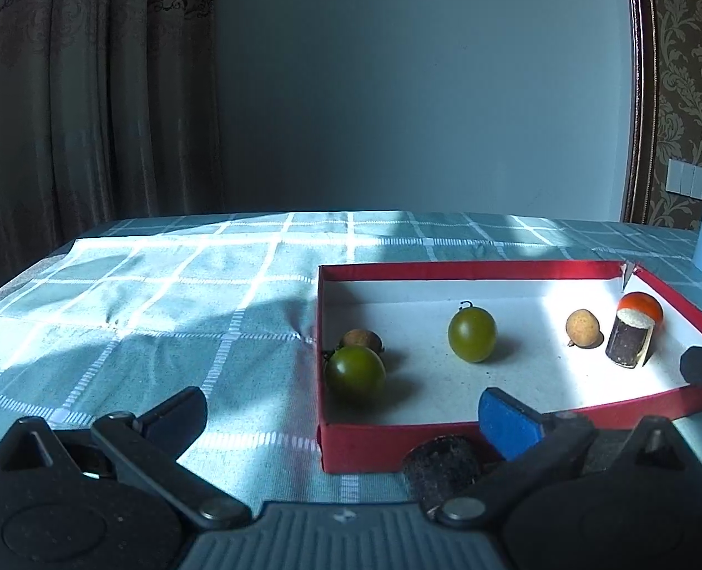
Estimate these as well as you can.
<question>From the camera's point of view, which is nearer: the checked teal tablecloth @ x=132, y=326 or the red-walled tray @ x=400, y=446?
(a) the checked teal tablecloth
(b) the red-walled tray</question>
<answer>b</answer>
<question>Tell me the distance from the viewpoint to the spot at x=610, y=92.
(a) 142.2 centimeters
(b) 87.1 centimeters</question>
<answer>b</answer>
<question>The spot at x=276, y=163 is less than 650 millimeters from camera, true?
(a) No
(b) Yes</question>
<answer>a</answer>
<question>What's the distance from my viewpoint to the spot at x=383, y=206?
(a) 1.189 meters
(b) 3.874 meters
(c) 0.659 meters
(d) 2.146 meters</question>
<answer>a</answer>
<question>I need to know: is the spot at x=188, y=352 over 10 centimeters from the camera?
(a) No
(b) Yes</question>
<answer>b</answer>
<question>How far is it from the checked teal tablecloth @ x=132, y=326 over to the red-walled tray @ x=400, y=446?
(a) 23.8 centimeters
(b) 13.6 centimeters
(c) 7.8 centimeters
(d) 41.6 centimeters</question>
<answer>a</answer>
